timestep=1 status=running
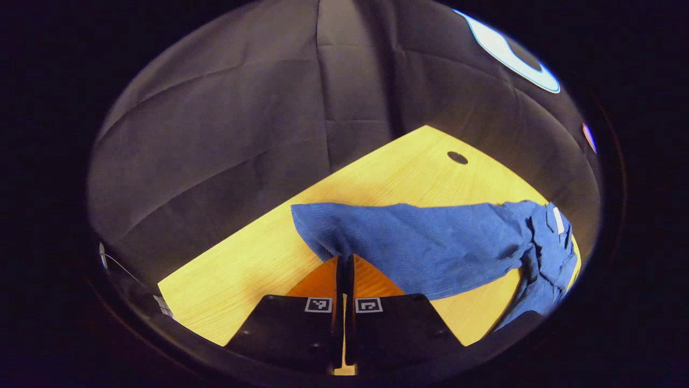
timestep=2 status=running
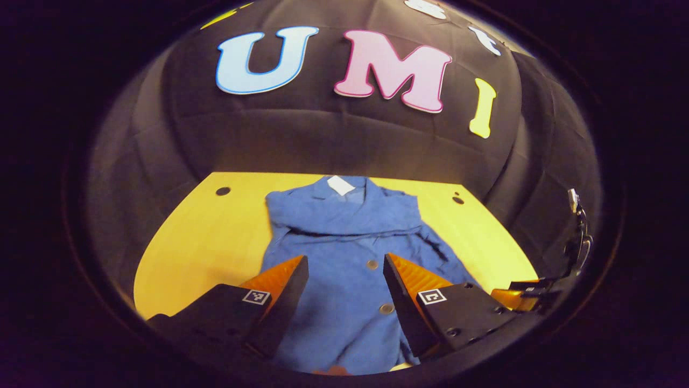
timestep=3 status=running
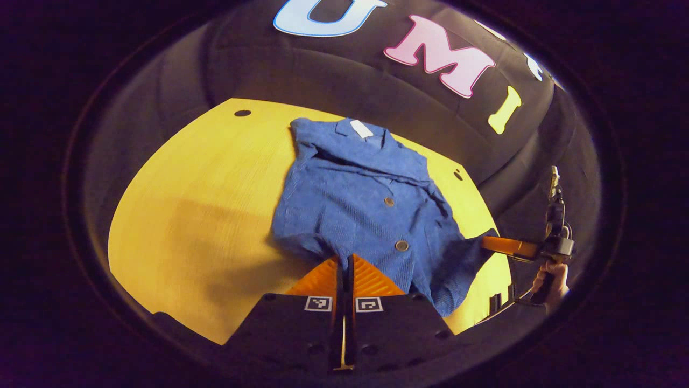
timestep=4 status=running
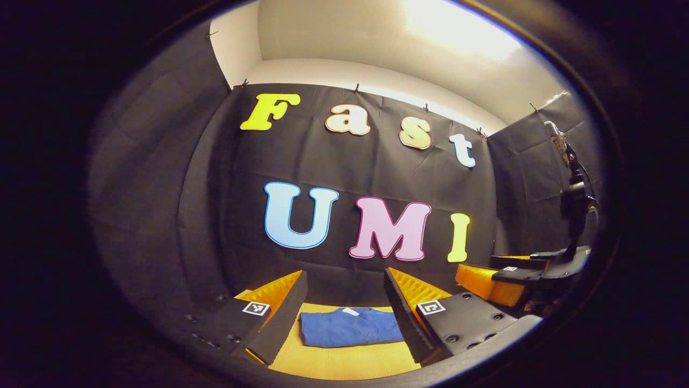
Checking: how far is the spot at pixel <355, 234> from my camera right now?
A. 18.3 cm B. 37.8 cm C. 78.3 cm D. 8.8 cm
C

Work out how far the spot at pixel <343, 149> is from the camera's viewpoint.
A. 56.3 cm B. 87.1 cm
B

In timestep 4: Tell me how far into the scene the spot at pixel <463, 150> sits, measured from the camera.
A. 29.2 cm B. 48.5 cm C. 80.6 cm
C

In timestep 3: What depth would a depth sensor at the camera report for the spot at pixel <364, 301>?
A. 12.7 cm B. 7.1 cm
B

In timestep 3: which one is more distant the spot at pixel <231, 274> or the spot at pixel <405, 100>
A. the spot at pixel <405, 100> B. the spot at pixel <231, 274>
A

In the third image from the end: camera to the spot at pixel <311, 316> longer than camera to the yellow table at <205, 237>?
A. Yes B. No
B

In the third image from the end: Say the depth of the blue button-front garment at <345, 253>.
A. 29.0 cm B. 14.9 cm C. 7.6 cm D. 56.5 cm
A

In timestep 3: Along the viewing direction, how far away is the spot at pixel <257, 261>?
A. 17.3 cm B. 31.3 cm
A

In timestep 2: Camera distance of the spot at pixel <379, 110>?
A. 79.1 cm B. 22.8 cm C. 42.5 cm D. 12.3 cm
C

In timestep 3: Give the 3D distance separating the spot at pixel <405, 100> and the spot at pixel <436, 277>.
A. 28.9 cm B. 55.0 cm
B

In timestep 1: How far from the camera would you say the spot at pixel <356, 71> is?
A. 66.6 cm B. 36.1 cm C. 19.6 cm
B

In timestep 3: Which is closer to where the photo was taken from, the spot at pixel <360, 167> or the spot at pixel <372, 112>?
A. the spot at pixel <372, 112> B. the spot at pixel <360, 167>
B

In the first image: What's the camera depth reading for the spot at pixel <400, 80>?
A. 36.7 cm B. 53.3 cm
A

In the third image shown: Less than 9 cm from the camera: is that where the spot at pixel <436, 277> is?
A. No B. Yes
A

